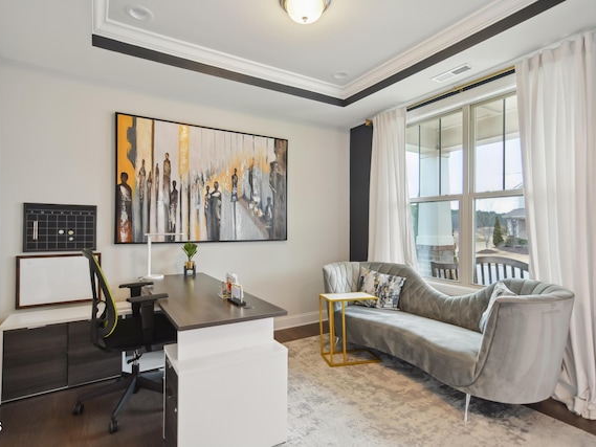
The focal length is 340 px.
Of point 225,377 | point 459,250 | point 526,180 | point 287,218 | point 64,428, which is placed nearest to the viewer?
point 225,377

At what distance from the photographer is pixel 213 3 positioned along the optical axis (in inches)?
93.2

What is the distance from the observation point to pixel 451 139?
11.7 feet

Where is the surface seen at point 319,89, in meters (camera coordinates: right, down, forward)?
(0.24, -1.47, 3.71)

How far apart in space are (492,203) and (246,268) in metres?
2.67

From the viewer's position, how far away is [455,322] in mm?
3009

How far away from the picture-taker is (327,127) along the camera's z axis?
15.1 ft

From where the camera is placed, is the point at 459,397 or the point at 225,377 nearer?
the point at 225,377

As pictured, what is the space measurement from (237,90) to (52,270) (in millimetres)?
2348

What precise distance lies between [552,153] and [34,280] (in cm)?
430

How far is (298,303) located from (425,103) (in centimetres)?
280

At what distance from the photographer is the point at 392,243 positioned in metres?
3.95

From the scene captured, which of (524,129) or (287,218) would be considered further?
(287,218)

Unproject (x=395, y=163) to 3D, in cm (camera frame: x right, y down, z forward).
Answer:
(113, -69, 389)

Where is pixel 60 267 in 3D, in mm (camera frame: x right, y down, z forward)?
(-2066, 383, 2970)

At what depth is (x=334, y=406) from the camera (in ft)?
7.82

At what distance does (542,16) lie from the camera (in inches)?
86.5

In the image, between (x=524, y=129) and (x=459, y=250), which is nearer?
(x=524, y=129)

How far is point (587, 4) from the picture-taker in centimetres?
207

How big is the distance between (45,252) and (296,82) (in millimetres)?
2831

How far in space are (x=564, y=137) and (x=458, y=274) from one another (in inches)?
61.8

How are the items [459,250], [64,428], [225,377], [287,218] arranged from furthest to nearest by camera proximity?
[287,218]
[459,250]
[64,428]
[225,377]

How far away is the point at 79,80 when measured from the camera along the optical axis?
308 centimetres
